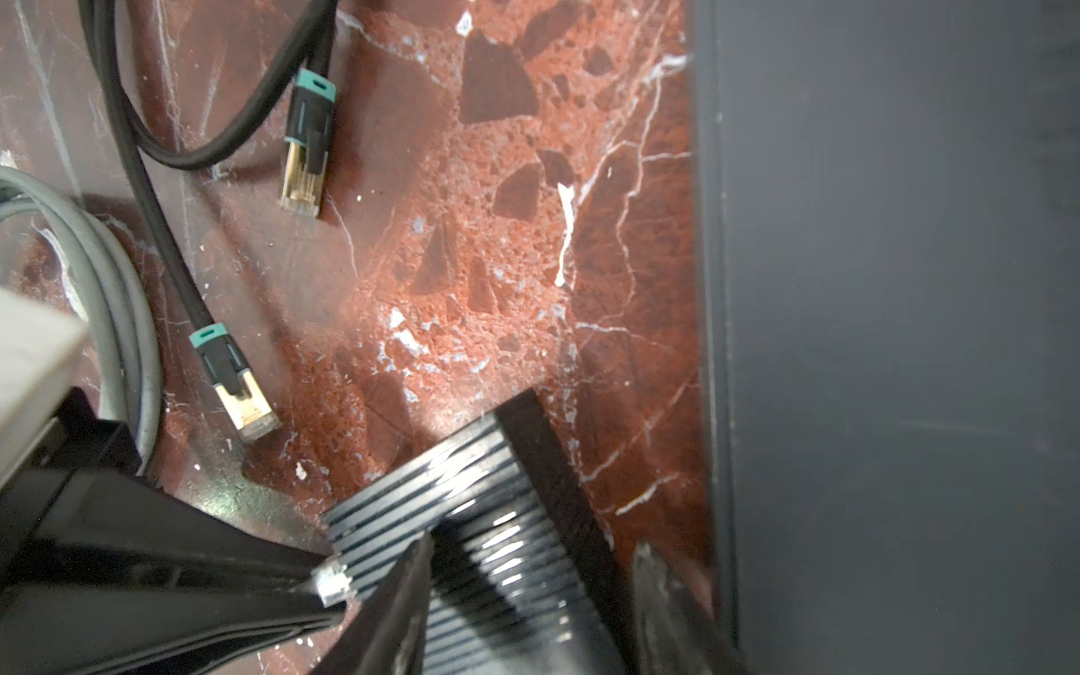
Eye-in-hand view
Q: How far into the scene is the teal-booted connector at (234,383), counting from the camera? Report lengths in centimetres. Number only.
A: 13.3
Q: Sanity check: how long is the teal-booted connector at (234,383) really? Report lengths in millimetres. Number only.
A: 45
